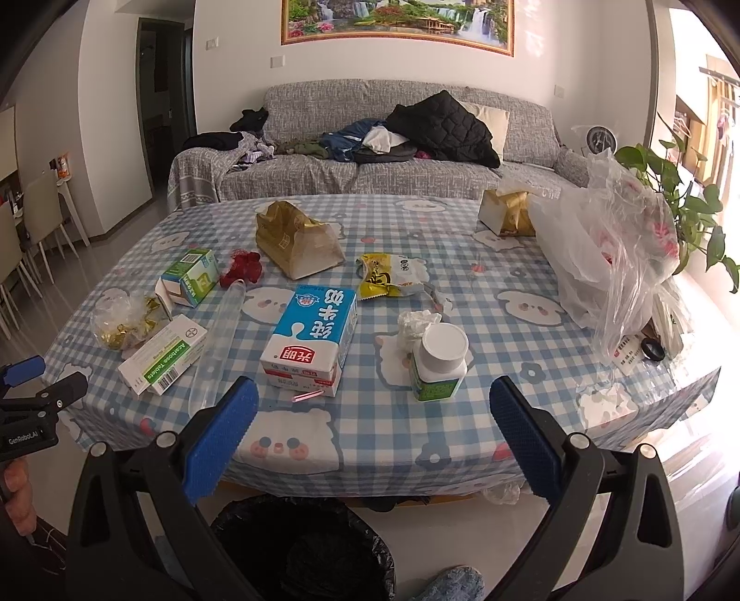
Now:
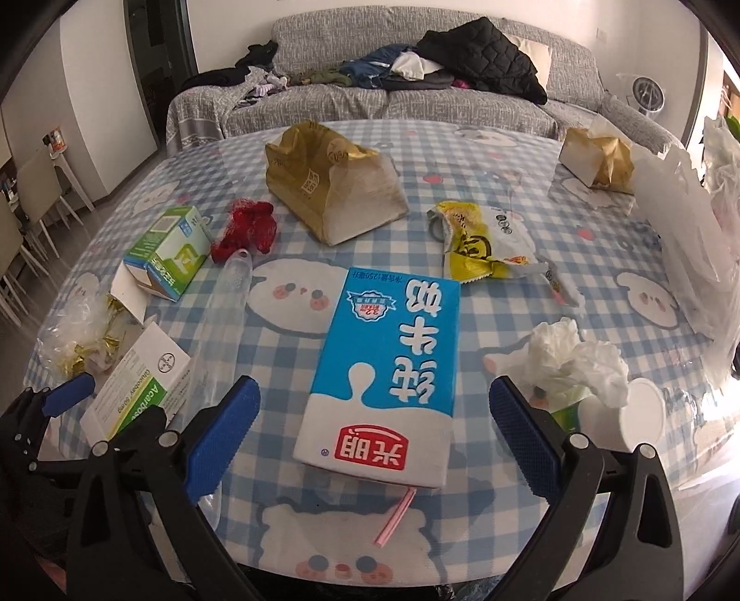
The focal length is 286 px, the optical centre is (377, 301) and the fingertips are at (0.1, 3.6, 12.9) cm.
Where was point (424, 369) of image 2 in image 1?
[327, 325]
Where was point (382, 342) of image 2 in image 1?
[310, 315]
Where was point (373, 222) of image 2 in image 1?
[320, 266]
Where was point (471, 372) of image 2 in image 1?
[367, 343]
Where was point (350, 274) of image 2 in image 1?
[298, 287]
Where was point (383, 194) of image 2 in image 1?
[326, 249]
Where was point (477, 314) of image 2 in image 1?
[376, 315]
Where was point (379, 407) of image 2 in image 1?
[303, 339]
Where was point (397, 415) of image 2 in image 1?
[311, 342]
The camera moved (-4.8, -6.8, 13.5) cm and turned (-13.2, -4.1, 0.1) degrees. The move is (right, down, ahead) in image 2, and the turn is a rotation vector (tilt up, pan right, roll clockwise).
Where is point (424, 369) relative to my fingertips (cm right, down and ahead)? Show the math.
Same point in image 1: (327, 325)
Lens distortion: small
With the camera's turn undone = (327, 325) rotated by (13.2, 4.1, -0.1) degrees = (348, 259)
Disparity in y = 259 - 369 = -110 px
Pixels from centre = 259 - 301 = -42 px
Depth = (focal length · move down - pixels from centre · move ahead) / disparity = (286 · (-6.8) - (-42) · 13.5) / (-110) = (-1944.8 - (-567)) / (-110) = -1377.8 / (-110) = 12.5 cm
Right of the camera = (x - centre x) · depth / focal length = (424 - 377) · 12.5 / 286 = 2.1 cm
Down from the camera = (y - centre y) · depth / focal length = (369 - 301) · 12.5 / 286 = 3.0 cm
From the fingertips = (right, down, depth) - fingertips = (2.1, 3.0, 12.5) - (0.1, 3.6, 12.9) = (2.0, -0.6, -0.4) cm
Would closing now pinch that exact spot? yes
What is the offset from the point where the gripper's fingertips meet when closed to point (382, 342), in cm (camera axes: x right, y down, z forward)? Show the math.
Same point in image 1: (310, 315)
Lens distortion: small
With the camera's turn undone = (310, 315) rotated by (13.2, 4.1, -0.1) degrees = (330, 249)
Disparity in y = 249 - 342 = -93 px
Pixels from centre = 249 - 301 = -52 px
Depth = (focal length · move down - pixels from centre · move ahead) / disparity = (286 · (-6.8) - (-52) · 13.5) / (-93) = (-1944.8 - (-702)) / (-93) = -1242.8 / (-93) = 13.4 cm
Right of the camera = (x - centre x) · depth / focal length = (382 - 377) · 13.4 / 286 = 0.2 cm
Down from the camera = (y - centre y) · depth / focal length = (342 - 301) · 13.4 / 286 = 1.9 cm
From the fingertips = (right, down, depth) - fingertips = (0.2, 1.9, 13.4) - (0.1, 3.6, 12.9) = (0.1, -1.7, 0.5) cm
Would closing now pinch that exact spot? maybe
